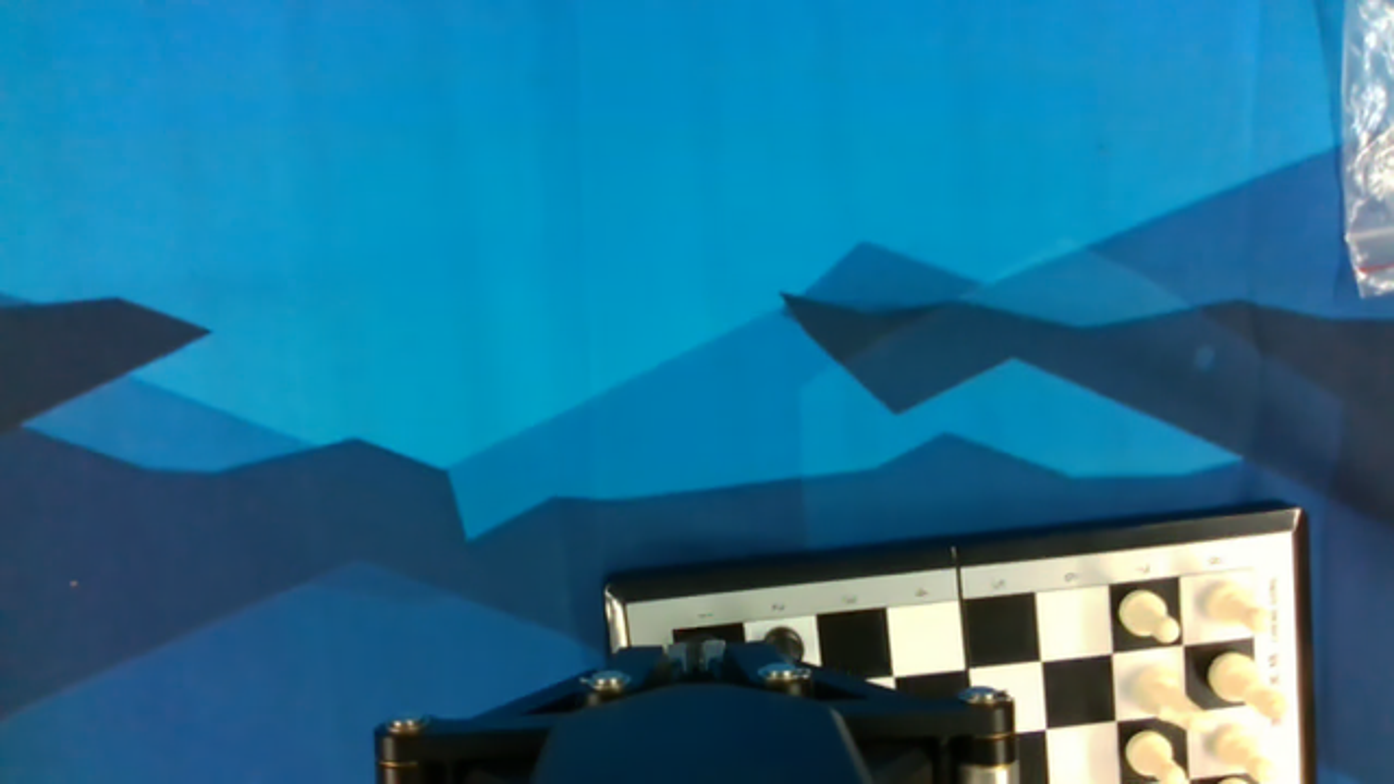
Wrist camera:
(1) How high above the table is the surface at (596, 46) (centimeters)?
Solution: 0.0 cm
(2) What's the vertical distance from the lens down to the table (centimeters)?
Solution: 31.1 cm
